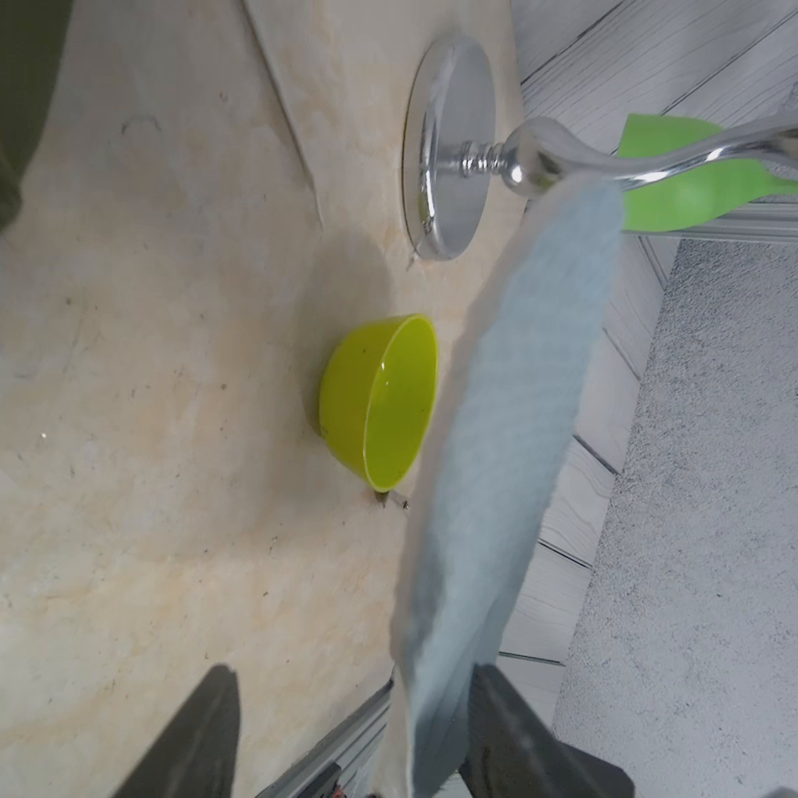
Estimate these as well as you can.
the green cup at (358,427) distance along gripper axis	16 centimetres
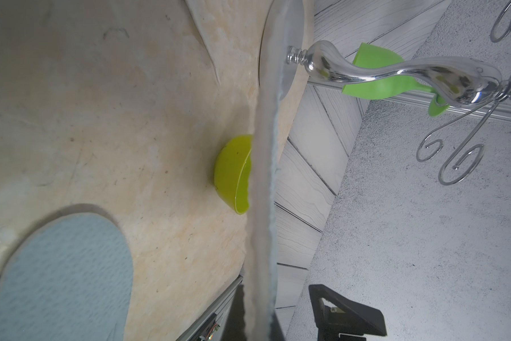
the lime green bowl at (233,164) distance along gripper axis	15 centimetres
